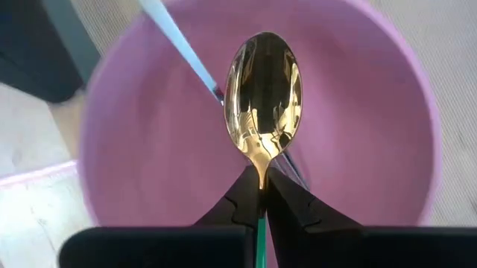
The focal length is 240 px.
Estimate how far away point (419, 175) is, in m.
0.105
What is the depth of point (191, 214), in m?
0.165
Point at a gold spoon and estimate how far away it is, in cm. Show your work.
Pixel: (264, 97)
Edges: (263, 32), (263, 190)
Apparent size = 190 - 32 = 158 px
True size: about 6.7 cm
Depth = focal length * true size / apparent size = 240 * 6.7 / 158 = 10.2 cm
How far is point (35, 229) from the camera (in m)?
0.184
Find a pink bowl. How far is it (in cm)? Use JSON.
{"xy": [358, 167], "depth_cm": 13.9}
